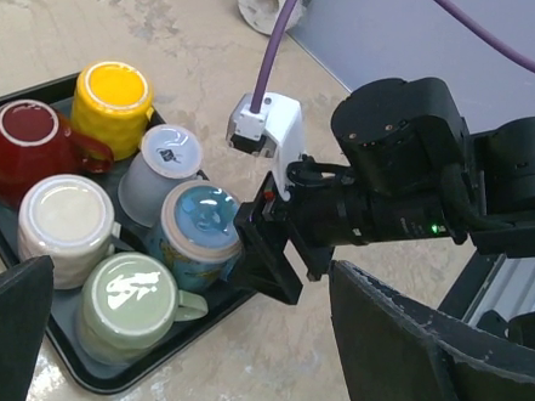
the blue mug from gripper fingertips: 11 inches
